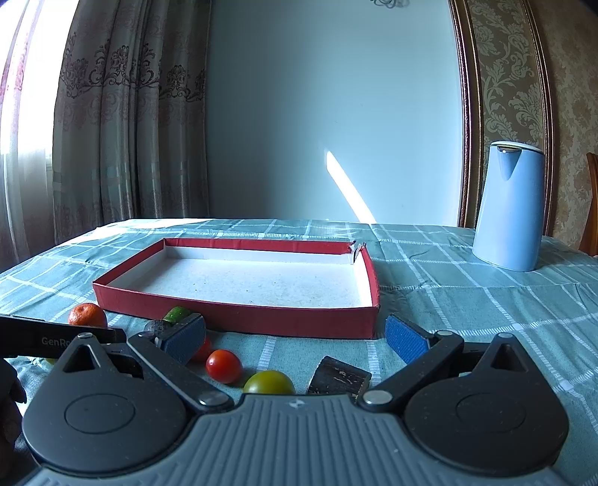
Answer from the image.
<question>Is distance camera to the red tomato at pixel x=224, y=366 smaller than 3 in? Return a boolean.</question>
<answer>false</answer>
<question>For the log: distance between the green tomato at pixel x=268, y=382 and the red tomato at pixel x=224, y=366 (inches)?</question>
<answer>1.9 in</answer>
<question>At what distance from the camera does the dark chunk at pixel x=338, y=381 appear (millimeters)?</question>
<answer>162 mm</answer>
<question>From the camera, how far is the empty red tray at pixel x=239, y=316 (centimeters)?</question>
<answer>24.8 cm</answer>
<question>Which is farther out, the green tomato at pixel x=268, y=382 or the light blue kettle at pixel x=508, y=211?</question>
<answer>the light blue kettle</answer>
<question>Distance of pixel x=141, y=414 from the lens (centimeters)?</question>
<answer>4.5 cm</answer>
